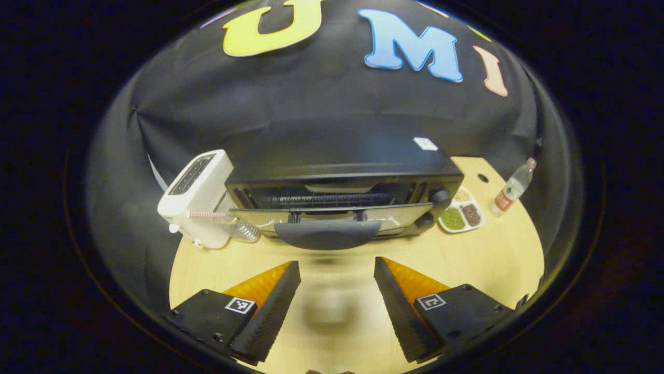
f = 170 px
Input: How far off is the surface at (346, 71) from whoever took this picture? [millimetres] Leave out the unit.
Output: 367
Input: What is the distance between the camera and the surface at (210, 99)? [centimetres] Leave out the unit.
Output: 37.1
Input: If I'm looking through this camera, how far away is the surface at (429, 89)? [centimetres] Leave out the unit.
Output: 38.8
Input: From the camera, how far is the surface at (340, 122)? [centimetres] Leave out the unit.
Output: 31.7
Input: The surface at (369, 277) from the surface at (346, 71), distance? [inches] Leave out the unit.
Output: 23.0
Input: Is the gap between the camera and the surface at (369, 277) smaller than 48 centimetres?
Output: yes
